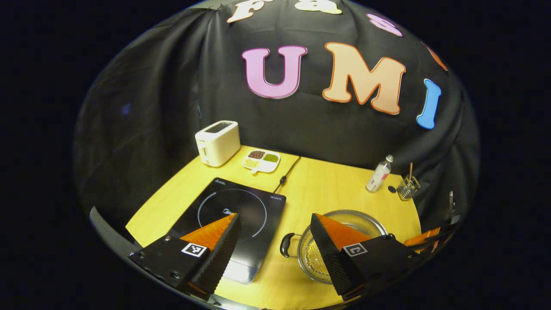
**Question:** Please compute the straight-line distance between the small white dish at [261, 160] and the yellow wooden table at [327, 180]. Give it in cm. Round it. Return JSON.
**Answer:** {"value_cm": 31}

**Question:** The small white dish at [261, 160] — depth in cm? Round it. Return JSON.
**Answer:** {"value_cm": 63}

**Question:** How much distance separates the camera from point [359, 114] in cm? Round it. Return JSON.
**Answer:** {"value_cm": 44}

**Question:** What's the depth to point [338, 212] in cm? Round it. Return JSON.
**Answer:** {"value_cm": 31}

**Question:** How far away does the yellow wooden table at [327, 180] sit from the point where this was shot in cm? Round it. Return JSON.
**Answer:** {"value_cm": 54}

